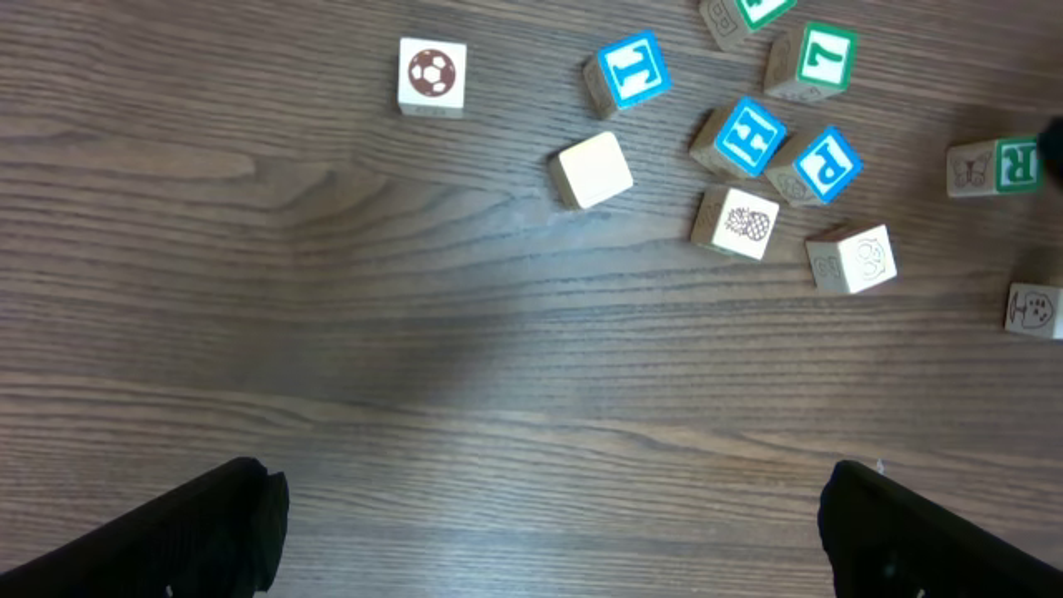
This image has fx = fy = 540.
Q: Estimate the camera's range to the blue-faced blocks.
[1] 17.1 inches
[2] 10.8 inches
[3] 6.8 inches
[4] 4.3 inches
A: 2
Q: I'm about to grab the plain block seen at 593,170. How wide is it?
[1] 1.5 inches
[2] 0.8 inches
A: 1
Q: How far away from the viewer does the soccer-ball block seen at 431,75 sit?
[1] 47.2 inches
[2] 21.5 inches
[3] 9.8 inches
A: 3
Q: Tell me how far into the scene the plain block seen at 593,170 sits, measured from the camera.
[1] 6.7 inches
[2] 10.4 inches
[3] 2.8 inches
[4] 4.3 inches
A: 2
